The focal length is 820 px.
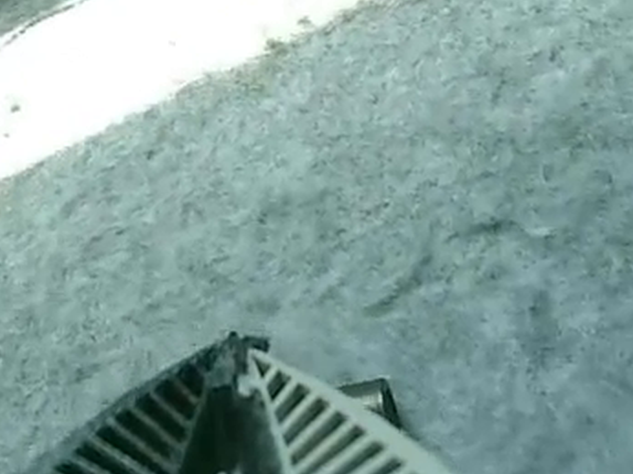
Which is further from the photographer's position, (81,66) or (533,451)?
(81,66)

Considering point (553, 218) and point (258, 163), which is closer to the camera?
point (553, 218)

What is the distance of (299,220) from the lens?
0.794 feet

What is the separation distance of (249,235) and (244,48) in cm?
7.7

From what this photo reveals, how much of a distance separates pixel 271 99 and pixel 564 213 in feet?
0.334

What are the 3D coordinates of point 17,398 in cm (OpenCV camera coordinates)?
(-8.8, 4.7, 24.1)

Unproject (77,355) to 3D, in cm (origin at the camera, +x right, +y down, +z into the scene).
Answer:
(-7.1, 3.5, 24.2)

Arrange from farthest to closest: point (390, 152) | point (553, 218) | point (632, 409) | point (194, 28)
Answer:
1. point (194, 28)
2. point (390, 152)
3. point (553, 218)
4. point (632, 409)

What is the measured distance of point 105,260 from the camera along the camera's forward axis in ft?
0.842

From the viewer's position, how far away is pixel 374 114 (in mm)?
254

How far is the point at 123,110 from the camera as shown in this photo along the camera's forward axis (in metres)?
0.288

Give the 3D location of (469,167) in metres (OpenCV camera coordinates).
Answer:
(0.043, -0.020, 0.234)

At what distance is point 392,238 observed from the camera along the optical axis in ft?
0.754

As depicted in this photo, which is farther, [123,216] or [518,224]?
[123,216]

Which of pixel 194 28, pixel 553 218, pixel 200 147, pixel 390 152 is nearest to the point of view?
pixel 553 218

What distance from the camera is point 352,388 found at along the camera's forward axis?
0.199 metres

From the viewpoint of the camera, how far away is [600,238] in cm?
21.2

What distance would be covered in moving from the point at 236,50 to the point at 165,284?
3.58 inches

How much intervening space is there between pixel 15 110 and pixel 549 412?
0.720ft

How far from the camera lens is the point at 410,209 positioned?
0.763 feet

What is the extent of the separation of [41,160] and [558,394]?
19.0 centimetres

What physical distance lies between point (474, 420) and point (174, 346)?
0.283 ft

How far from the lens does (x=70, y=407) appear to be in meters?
0.234
